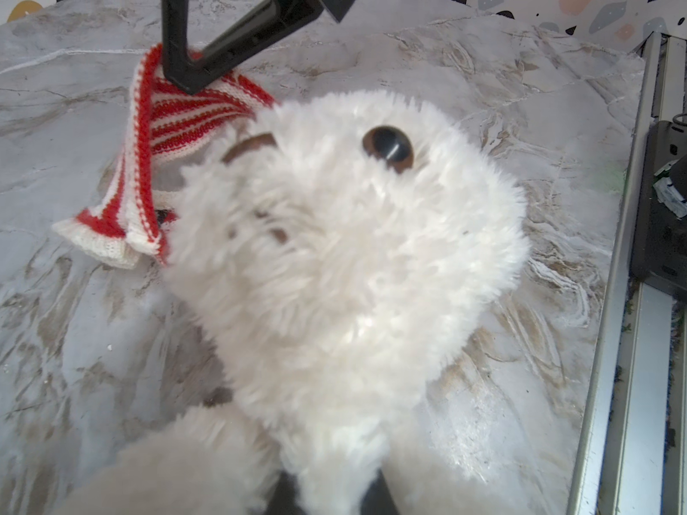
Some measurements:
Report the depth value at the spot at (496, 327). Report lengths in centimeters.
20.3

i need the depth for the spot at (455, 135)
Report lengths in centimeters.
9.7

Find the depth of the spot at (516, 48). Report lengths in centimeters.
39.8

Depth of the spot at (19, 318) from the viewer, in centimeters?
17.9

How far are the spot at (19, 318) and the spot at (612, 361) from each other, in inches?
15.6

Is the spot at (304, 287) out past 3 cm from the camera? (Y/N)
Y

